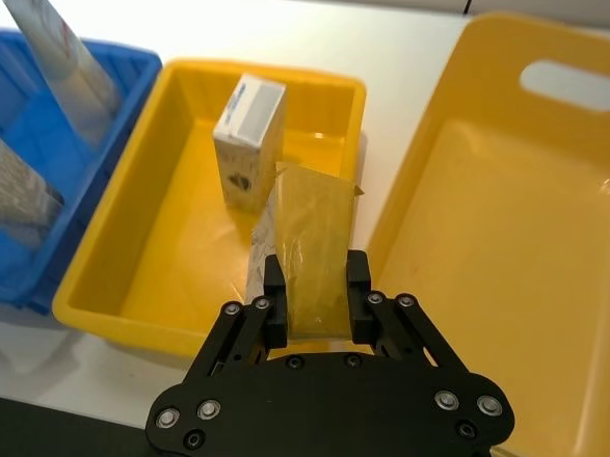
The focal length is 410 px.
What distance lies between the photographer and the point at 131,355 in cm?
31.7

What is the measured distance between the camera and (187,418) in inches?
4.09

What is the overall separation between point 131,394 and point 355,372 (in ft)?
0.828

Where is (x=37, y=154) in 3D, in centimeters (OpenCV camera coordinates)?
(-26.3, -7.3, 39.6)

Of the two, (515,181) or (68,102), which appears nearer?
(68,102)

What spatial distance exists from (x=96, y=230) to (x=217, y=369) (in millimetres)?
198

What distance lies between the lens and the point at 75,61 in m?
0.289

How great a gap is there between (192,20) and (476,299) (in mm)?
446

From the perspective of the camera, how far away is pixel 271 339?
0.153 m

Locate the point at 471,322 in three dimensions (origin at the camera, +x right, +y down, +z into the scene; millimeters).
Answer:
(136, 77, 334)

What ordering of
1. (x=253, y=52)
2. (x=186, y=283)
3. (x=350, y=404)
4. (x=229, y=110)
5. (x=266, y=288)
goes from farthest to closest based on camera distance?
(x=253, y=52)
(x=186, y=283)
(x=229, y=110)
(x=266, y=288)
(x=350, y=404)

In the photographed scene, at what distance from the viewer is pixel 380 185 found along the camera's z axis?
1.291ft

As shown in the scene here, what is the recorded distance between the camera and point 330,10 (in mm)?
498

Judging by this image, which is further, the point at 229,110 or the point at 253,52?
the point at 253,52

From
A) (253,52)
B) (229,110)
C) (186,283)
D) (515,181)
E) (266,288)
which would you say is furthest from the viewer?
(253,52)

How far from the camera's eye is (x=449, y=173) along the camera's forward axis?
0.395m

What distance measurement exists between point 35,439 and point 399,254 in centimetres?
31.0

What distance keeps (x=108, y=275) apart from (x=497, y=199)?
34.6 centimetres

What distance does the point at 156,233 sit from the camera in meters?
0.360

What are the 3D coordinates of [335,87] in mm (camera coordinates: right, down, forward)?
(26, -121, 352)

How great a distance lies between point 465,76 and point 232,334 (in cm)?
33.0

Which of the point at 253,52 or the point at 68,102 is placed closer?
the point at 68,102

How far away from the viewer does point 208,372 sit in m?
0.130
